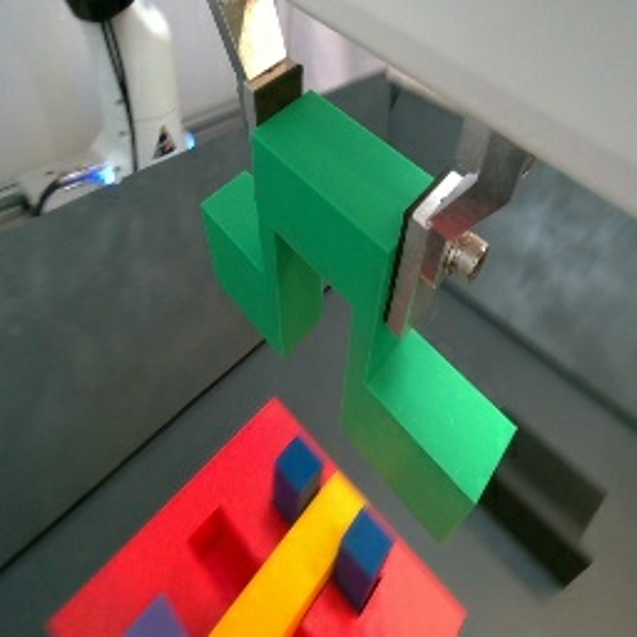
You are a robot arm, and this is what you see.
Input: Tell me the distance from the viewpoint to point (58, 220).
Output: 38.9 centimetres.
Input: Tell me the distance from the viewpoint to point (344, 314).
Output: 58.2 centimetres.
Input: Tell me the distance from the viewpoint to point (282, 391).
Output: 49.3 centimetres.
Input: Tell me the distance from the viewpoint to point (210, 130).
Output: 92.1 centimetres.
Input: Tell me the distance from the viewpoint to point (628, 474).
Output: 47.0 centimetres.
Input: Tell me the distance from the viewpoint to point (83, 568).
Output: 36.1 centimetres.
